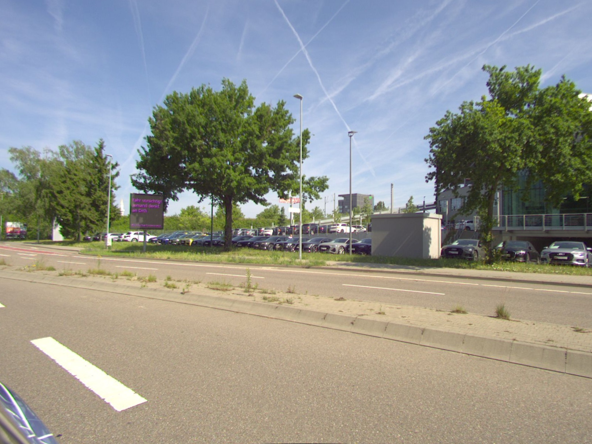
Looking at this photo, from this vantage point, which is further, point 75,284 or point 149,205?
point 149,205

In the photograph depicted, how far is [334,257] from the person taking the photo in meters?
23.2

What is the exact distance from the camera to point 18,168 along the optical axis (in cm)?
7295

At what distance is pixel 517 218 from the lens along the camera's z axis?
30669 mm

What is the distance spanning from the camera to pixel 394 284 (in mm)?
11406

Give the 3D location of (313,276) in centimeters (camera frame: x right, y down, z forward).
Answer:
(67, 200, 1392)

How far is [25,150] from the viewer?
257 feet

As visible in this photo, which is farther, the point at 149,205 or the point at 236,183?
the point at 149,205

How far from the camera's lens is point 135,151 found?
28535mm

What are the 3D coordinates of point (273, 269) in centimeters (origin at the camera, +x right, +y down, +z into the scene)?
(-108, 226, 1830)

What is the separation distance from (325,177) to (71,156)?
163 feet

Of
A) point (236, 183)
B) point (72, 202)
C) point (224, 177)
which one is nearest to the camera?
point (236, 183)

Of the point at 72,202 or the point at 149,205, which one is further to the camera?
the point at 72,202

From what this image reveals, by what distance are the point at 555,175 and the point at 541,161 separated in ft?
10.8

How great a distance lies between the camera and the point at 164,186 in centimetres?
3114

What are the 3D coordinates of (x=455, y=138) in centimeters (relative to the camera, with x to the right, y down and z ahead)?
(642, -327, 1461)

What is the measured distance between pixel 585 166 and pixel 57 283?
18544mm

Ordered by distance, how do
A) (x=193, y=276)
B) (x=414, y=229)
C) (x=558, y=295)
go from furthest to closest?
(x=414, y=229)
(x=193, y=276)
(x=558, y=295)

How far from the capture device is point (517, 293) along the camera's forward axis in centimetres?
933

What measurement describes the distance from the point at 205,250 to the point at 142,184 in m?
7.94

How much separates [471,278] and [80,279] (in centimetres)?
1299

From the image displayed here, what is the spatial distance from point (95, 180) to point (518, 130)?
48126 mm

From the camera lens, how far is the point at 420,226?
21483 millimetres
